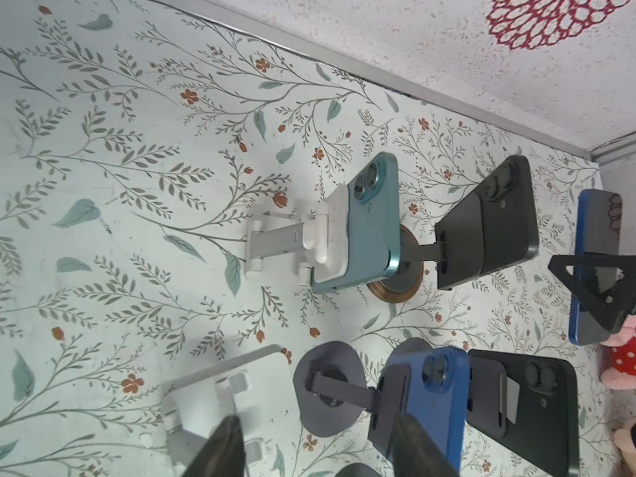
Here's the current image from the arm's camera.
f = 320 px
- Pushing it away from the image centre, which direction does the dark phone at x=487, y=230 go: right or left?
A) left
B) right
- B) right
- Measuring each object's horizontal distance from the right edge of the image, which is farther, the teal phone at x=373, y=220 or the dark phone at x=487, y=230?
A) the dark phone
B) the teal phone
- B) the teal phone
